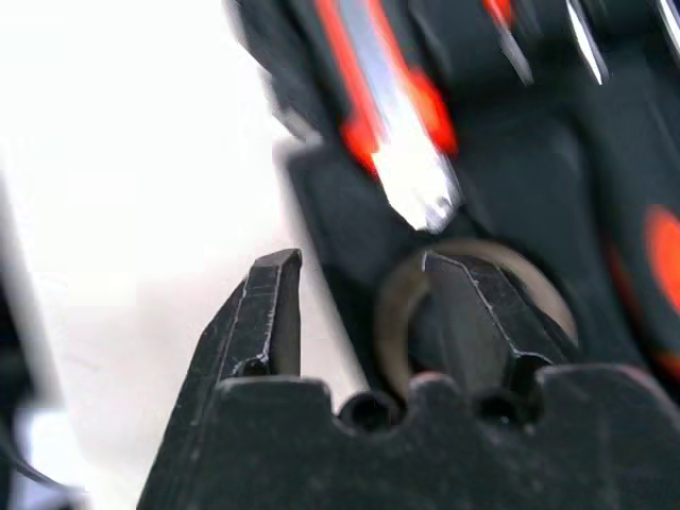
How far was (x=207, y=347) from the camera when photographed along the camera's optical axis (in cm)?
6.8

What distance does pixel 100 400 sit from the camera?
0.468 ft

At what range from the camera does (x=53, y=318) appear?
14.8 centimetres

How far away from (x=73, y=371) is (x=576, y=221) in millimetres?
166

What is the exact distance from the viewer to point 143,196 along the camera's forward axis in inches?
5.71

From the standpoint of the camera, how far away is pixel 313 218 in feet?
0.417

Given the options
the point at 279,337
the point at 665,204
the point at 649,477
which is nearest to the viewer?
the point at 649,477

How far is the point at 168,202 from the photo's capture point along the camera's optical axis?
0.143 m

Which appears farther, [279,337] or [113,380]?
[113,380]

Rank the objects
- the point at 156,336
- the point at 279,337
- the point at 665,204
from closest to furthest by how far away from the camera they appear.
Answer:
the point at 279,337
the point at 665,204
the point at 156,336

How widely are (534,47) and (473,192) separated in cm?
4.1

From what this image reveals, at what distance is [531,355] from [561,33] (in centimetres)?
8.9

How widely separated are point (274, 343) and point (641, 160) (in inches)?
3.94

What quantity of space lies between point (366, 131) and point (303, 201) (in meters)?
0.031

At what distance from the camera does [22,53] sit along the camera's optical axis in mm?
156

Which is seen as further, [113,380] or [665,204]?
[113,380]

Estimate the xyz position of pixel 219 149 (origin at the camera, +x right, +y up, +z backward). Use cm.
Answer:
(-3.9, 3.4, -14.1)

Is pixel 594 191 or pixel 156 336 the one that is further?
pixel 156 336

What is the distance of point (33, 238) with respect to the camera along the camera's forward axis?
15.1cm

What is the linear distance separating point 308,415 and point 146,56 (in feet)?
0.474

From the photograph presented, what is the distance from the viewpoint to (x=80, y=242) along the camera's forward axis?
0.148 meters

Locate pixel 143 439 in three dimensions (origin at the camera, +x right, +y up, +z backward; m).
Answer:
(-0.064, -0.063, -0.139)

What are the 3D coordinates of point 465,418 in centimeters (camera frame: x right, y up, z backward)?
(1.7, -2.2, -5.5)
